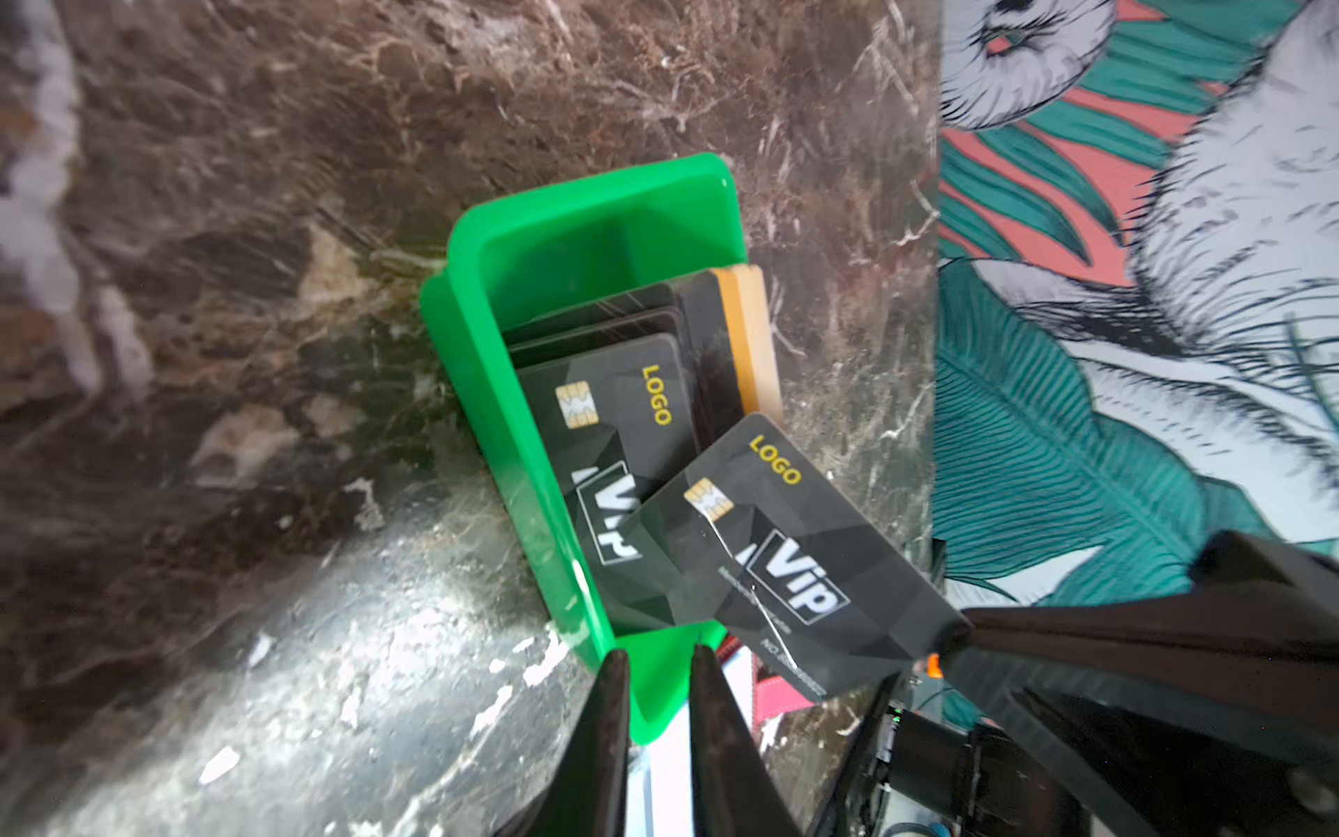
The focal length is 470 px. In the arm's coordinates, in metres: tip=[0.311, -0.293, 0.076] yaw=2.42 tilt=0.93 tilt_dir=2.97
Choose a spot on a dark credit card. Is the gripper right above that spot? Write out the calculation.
Dark credit card: pixel (792, 570)
Going straight down, the gripper lands at: (489, 591)
Gap right in the image ≈ 0.051 m
Gap up in the image ≈ 0.007 m
Image right, in the arm's axes = (cos(yaw), sin(yaw)) = (cos(2.42), sin(2.42)) = (-0.751, 0.661)
Image up, in the arm's axes = (-sin(yaw), cos(yaw)) = (-0.661, -0.751)
Move = gap right × image right + gap up × image up = 0.051 × (-0.751, 0.661) + 0.007 × (-0.661, -0.751) = (-0.043, 0.028) m
New position = tip + move = (0.311, -0.293) + (-0.043, 0.028) = (0.268, -0.265) m
Distance to move = √((-0.043)² + 0.028²) = 0.051 m
Lined up (within 0.02 m)? 0.051 ≥ 0.02, so no
